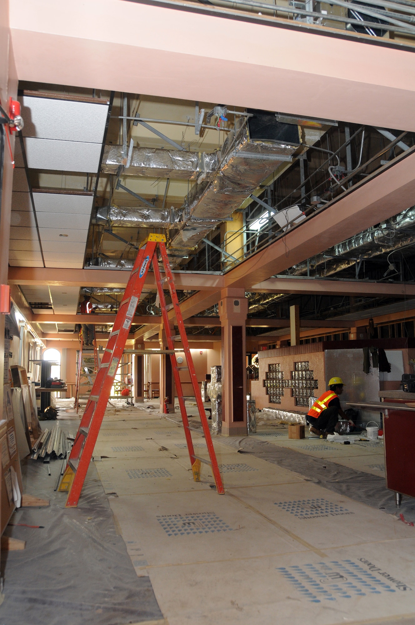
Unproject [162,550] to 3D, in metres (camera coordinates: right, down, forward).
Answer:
(-0.31, 1.60, 3.10)

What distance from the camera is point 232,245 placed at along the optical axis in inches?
337

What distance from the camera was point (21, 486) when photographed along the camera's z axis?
428cm

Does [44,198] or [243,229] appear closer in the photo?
[44,198]

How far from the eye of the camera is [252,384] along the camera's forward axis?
14.6m

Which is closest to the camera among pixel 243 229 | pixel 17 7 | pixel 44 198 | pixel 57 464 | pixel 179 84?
pixel 17 7

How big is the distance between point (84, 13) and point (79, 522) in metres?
3.50

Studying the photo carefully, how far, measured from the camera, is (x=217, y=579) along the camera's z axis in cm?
266

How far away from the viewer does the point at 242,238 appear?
8.35 m

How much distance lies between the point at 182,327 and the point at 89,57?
254 cm

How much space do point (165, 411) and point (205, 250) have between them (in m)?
5.54

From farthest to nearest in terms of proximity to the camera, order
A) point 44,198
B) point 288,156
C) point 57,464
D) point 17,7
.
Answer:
point 57,464 > point 44,198 > point 288,156 > point 17,7

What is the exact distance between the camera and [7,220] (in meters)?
2.67

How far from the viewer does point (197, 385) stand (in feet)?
15.0

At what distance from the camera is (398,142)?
4.20 metres

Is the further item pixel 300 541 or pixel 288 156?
pixel 288 156

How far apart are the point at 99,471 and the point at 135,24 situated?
15.6 feet

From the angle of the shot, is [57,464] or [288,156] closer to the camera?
[288,156]

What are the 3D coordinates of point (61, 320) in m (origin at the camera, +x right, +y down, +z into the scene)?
(-4.53, 0.24, 14.29)

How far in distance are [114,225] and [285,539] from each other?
14.9 feet

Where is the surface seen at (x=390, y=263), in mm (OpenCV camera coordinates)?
(3326, -888, 8344)

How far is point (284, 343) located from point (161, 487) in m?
13.6

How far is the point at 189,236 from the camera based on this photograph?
6.31 m
